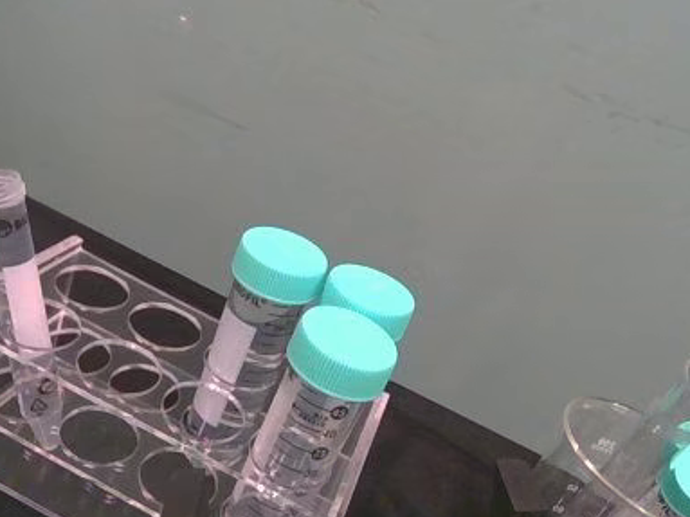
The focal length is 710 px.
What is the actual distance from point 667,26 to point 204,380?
57.5 centimetres

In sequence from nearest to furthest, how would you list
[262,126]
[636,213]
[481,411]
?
[636,213]
[262,126]
[481,411]

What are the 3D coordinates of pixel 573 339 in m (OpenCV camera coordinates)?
(0.250, 0.088, 0.788)

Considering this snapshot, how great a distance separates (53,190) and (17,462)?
670mm

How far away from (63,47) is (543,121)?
541 mm

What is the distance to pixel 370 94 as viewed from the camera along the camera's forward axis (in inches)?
29.06

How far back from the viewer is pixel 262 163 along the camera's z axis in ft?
2.614

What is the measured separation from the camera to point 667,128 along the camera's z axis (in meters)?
0.682

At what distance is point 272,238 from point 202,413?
0.074 meters

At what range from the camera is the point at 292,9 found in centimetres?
72.5

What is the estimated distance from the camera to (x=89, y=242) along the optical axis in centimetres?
43.3

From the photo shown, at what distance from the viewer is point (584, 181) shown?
72.0 centimetres

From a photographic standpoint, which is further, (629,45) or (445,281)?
(445,281)

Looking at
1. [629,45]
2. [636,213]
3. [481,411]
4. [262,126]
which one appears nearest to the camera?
[629,45]

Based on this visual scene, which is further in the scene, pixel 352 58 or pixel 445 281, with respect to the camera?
pixel 445 281

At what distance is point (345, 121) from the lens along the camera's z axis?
756 mm

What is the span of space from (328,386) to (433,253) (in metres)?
0.581

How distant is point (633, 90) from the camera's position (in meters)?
0.678

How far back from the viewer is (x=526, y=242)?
758mm

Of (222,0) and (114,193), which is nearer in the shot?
(222,0)

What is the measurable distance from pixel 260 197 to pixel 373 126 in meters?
0.159

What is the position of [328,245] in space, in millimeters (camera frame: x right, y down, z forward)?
(-19, -15, 817)

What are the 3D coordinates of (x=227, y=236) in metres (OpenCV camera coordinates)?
(-0.140, -0.026, 0.844)
